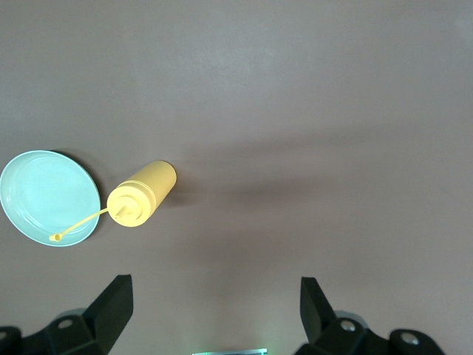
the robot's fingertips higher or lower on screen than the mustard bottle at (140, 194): Lower.
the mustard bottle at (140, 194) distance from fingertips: 265 millimetres.
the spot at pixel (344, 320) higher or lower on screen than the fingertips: Lower.
